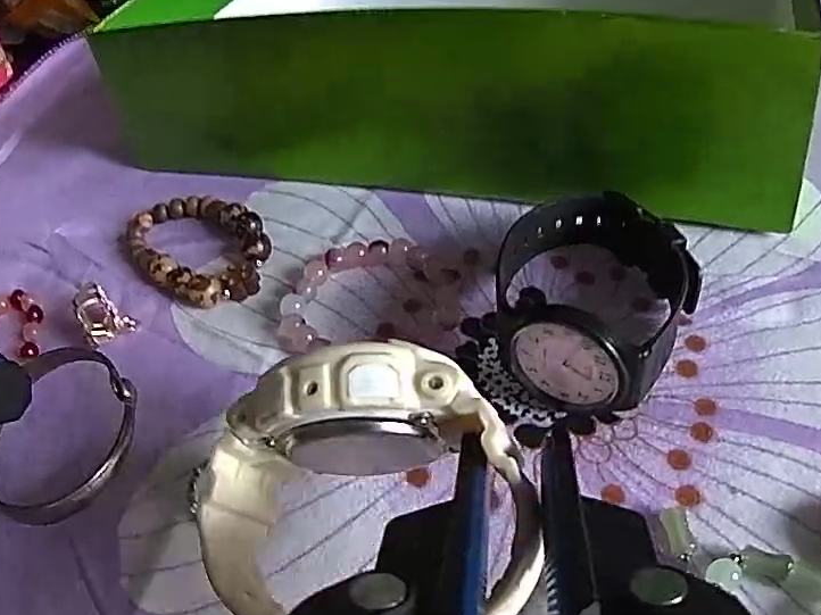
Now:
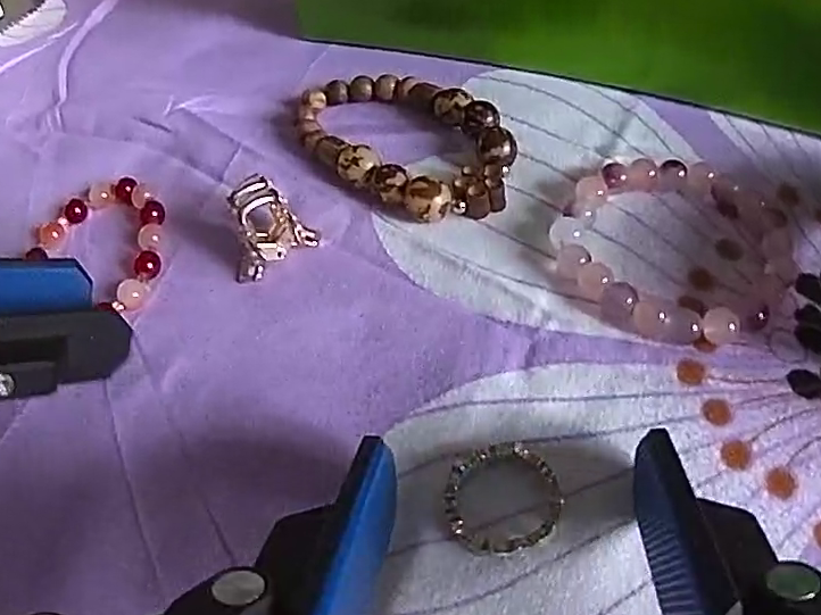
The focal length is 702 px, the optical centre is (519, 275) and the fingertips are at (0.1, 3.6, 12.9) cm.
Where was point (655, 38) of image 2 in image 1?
[395, 142]
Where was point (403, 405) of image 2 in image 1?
[173, 436]
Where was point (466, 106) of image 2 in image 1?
[237, 217]
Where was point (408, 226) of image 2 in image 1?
[193, 311]
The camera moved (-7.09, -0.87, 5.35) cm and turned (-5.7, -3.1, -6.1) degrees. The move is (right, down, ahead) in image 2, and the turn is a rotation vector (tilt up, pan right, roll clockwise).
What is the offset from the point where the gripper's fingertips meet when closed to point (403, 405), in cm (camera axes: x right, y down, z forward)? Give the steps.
In image 1: (173, 436)
Lens distortion: too large to triangulate
Estimated depth ≈ 14.1 cm
Right of the camera = (x - centre x) × depth / focal length = (403 - 519) × 14.1 / 702 = -2.3 cm
Down from the camera = (y - centre y) × depth / focal length = (405 - 275) × 14.1 / 702 = 2.6 cm
Offset = (right, down, depth) - fingertips = (-2.3, 2.6, 14.1) - (0.1, 3.6, 12.9) = (-2.4, -1.0, 1.2) cm
Would the fingertips close on that exact spot? maybe
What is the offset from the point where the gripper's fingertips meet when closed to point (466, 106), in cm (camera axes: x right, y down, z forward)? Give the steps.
In image 1: (237, 217)
Lens distortion: too large to triangulate
Estimated depth ≈ 18.8 cm
Right of the camera = (x - centre x) × depth / focal length = (466 - 519) × 18.8 / 702 = -1.4 cm
Down from the camera = (y - centre y) × depth / focal length = (106 - 275) × 18.8 / 702 = -4.5 cm
Offset = (right, down, depth) - fingertips = (-1.4, -4.5, 18.8) - (0.1, 3.6, 12.9) = (-1.5, -8.1, 5.9) cm
Would the fingertips close on that exact spot? no
